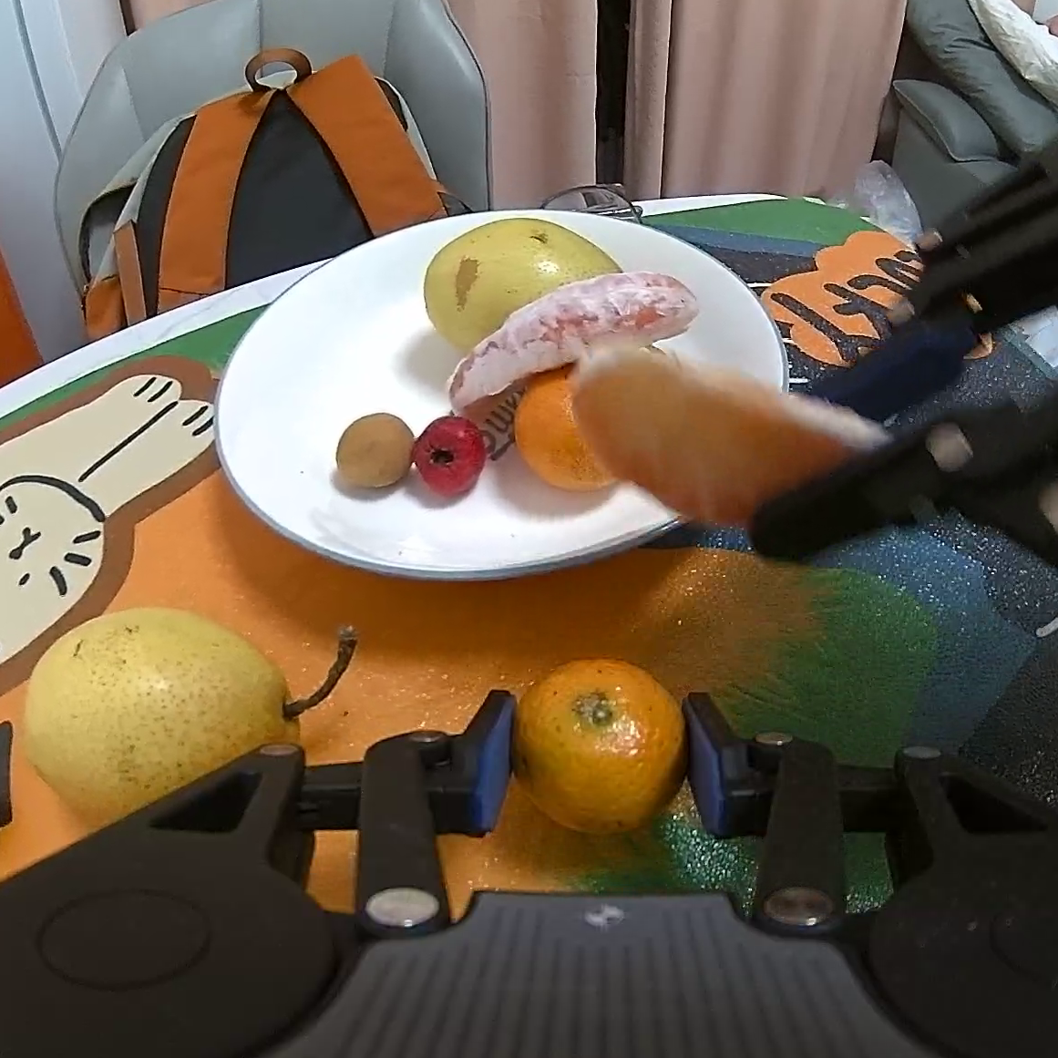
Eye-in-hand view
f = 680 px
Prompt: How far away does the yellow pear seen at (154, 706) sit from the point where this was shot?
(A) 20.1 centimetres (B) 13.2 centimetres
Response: B

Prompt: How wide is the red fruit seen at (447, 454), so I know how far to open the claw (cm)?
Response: 2.6 centimetres

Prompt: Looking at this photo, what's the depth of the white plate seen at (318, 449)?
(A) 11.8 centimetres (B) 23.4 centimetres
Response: B

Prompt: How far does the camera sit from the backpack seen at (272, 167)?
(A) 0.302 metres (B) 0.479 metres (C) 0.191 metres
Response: B

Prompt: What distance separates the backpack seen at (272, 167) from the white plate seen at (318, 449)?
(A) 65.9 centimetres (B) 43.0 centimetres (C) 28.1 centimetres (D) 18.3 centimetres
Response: B

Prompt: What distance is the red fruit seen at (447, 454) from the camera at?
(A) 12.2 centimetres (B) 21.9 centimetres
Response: B

